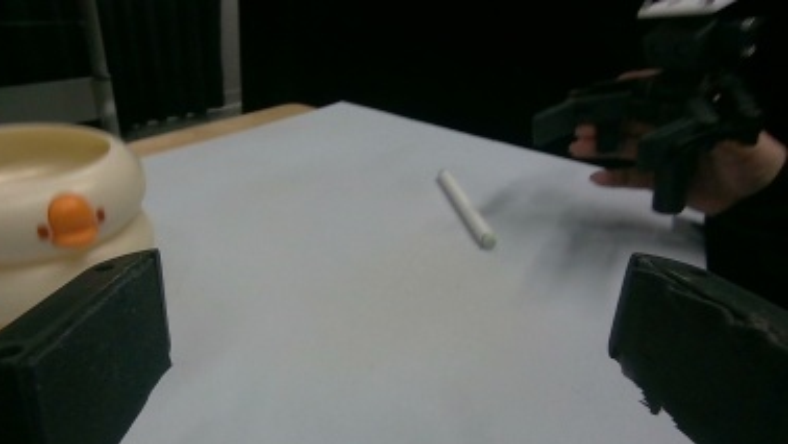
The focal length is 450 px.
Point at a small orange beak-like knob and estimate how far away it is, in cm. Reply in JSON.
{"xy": [71, 219], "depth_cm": 18.2}
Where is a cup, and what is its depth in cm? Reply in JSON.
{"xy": [13, 224], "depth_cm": 17.4}
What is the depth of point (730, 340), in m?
0.064
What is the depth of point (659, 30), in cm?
33.0
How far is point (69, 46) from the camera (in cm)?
155.2
